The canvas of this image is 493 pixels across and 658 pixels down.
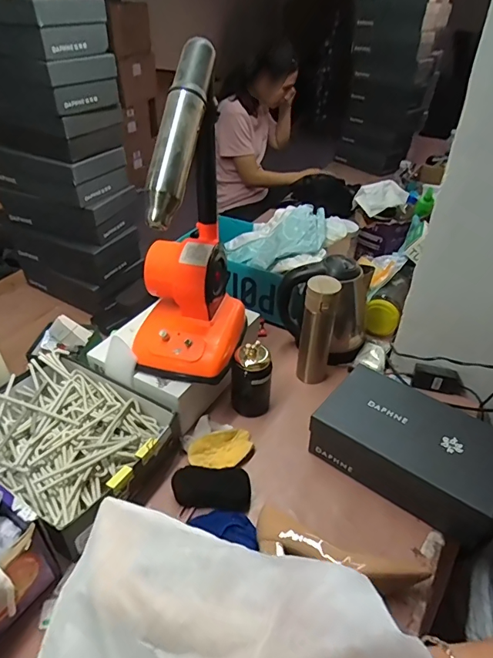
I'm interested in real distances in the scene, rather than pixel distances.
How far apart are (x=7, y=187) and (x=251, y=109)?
3.355 ft

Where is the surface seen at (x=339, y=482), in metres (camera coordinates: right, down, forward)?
(0.163, 0.271, 0.787)

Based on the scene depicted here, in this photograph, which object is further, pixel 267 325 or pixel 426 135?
pixel 426 135

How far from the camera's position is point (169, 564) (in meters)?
0.364

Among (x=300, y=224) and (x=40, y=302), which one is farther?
(x=40, y=302)

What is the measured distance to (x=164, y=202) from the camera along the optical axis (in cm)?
59.9

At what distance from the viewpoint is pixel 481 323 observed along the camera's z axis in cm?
84.0

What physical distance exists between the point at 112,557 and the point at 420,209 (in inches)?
46.38

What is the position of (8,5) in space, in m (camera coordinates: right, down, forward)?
(-0.423, -0.574, 0.792)

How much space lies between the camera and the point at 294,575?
33.6cm

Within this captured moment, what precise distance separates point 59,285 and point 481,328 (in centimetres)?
98.6

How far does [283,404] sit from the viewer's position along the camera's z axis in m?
0.917

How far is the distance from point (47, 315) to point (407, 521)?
0.936 m

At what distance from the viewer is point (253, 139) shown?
5.980 ft

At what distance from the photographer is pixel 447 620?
2.332 ft

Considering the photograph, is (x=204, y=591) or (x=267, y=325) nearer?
(x=204, y=591)

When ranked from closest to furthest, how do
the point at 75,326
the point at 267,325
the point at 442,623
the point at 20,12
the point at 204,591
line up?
the point at 204,591, the point at 442,623, the point at 20,12, the point at 75,326, the point at 267,325

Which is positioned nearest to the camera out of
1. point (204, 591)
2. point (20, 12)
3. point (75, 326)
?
point (204, 591)

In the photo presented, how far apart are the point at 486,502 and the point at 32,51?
1060mm

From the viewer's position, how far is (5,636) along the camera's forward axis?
576 mm

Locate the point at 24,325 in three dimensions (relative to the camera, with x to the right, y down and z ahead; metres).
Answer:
(-0.541, -0.008, 1.088)

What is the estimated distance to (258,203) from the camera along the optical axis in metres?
1.905

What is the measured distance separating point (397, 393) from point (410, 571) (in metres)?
0.289
